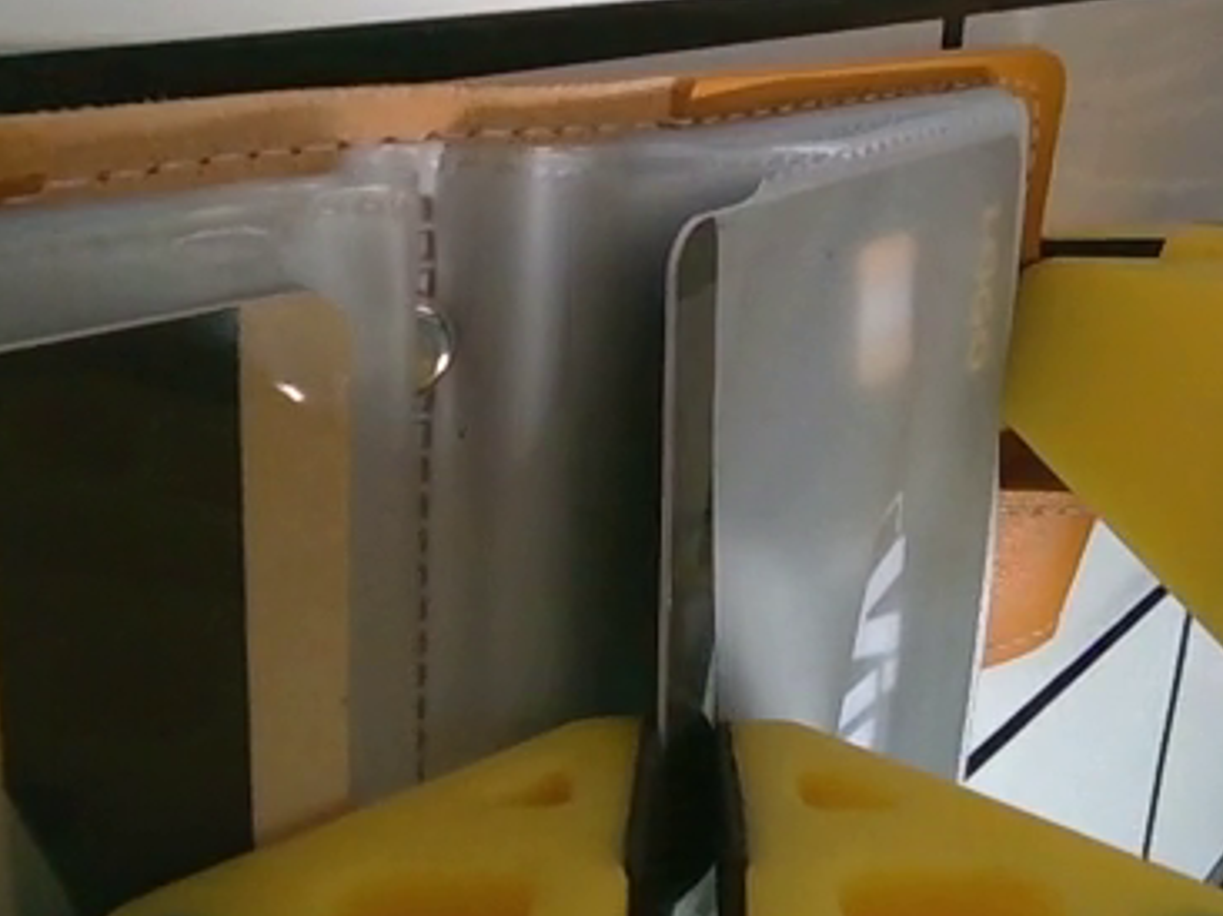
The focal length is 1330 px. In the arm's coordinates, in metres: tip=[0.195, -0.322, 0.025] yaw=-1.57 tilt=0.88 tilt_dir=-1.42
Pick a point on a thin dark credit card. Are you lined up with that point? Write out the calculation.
Thin dark credit card: at (686, 493)
Spot straight below the gripper: (692, 780)
Offset right in the picture ≈ -0.002 m
Offset up in the picture ≈ 0.023 m
Picture right, in the arm's axes = (cos(yaw), sin(yaw)) = (cos(-1.57), sin(-1.57)) = (0.001, -1.000)
Picture up, in the arm's axes = (-sin(yaw), cos(yaw)) = (1.000, 0.001)
Move = offset right × picture right + offset up × picture up = -0.002 × (0.001, -1.000) + 0.023 × (1.000, 0.001) = (0.023, 0.002) m
New position = tip + move = (0.195, -0.322) + (0.023, 0.002) = (0.218, -0.320) m
Distance to move = √(0.023² + 0.002²) = 0.023 m
Lined up (within 0.02 m)? 0.023 ≥ 0.02, so no
